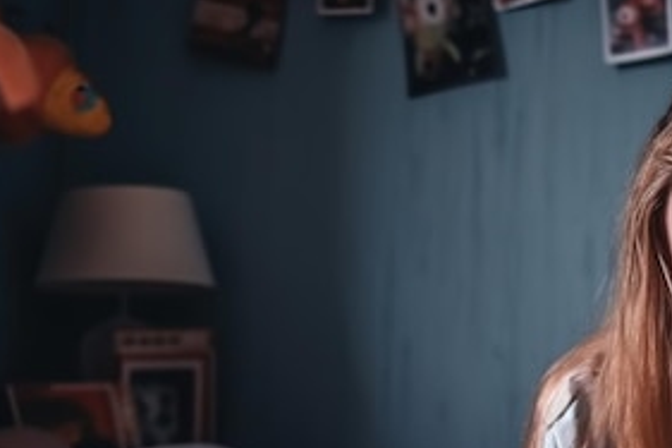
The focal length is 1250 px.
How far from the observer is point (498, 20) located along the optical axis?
2306mm

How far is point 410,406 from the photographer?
235 centimetres

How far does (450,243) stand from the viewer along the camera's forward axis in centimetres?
233

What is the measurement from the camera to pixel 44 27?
2.36m

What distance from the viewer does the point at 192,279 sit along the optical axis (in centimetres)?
217

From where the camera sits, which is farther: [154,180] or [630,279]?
[154,180]

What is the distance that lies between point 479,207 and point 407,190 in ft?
0.46

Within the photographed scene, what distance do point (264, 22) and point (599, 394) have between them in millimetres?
1527

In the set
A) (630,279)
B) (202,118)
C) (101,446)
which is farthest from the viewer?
(202,118)

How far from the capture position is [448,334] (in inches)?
91.5

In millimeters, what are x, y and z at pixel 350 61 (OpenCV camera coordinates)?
(26, -307, 2412)

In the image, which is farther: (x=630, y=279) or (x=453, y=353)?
(x=453, y=353)

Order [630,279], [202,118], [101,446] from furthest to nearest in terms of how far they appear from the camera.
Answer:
[202,118]
[101,446]
[630,279]

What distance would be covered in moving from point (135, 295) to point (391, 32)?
27.4 inches

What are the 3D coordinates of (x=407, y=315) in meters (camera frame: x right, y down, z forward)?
(0.13, 0.17, 2.36)

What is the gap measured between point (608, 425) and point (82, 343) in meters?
1.39

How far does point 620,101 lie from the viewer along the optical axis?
7.32 feet

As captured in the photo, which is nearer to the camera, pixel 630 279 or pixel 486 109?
pixel 630 279

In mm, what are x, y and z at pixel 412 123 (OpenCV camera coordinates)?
(142, -186, 2364)

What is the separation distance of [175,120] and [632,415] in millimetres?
1602

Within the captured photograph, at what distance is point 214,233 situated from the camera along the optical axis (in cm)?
245

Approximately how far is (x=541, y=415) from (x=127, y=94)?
158cm

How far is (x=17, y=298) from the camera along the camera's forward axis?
2255mm
